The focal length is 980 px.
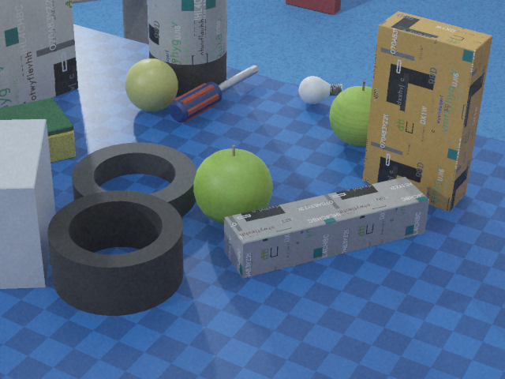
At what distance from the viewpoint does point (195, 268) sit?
832 mm

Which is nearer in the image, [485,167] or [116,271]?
[116,271]

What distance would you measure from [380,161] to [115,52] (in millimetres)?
410

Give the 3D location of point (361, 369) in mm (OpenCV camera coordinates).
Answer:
(82, 135, 733)

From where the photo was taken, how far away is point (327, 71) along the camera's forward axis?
2965mm

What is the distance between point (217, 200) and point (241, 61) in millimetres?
2197

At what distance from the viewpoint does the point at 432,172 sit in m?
0.904

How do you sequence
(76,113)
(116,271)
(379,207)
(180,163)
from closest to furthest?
(116,271) < (379,207) < (180,163) < (76,113)

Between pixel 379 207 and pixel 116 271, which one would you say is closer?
pixel 116 271

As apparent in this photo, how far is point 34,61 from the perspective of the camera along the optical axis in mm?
1047

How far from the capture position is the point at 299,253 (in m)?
0.833

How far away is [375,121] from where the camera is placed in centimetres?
91.5

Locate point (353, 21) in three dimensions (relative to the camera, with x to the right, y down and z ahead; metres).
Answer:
(0.338, -0.563, 3.290)

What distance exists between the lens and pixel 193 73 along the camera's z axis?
108.0 cm

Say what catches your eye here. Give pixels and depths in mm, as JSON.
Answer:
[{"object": "ball", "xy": [151, 84], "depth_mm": 1027}, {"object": "screwdriver", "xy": [204, 96], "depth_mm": 1051}]

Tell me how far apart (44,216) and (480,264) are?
37.3 centimetres

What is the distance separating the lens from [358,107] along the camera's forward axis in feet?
3.201

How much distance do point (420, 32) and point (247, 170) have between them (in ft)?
0.630
